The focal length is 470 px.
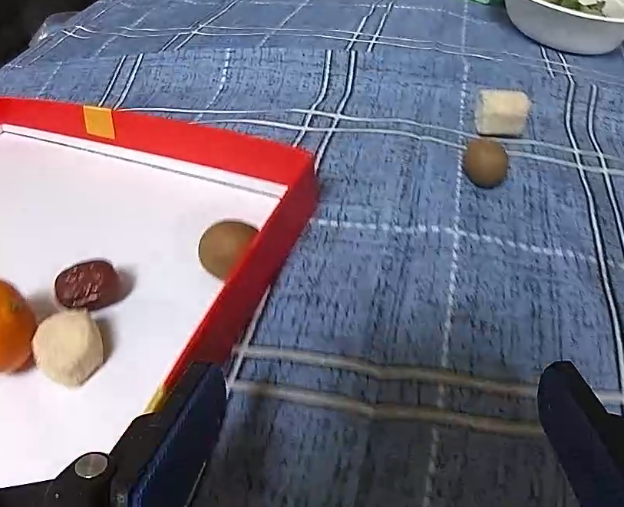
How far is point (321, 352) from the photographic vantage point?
0.162 m

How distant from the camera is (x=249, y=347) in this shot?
167 mm

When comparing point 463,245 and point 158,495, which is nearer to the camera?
point 158,495

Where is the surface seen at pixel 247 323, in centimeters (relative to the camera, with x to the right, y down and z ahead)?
(-2.4, 2.6, 17.4)

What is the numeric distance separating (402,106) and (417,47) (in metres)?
0.100

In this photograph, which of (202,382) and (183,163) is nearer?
(202,382)

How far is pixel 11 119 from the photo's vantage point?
276 millimetres

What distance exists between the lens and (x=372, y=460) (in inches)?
5.29

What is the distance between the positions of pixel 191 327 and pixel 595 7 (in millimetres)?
443

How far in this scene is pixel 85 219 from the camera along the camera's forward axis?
214 millimetres

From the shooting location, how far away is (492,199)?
0.211 meters

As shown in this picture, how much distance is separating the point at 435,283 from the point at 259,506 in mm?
106

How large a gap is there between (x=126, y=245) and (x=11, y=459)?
0.105 m

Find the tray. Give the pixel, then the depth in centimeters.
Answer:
(249, 152), 20.9 centimeters

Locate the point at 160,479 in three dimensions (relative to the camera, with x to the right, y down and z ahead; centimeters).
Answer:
(-2.8, 4.0, 7.5)

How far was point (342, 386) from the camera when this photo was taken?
0.500 feet

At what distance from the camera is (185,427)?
0.287 ft

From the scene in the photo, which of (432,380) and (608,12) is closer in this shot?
(432,380)
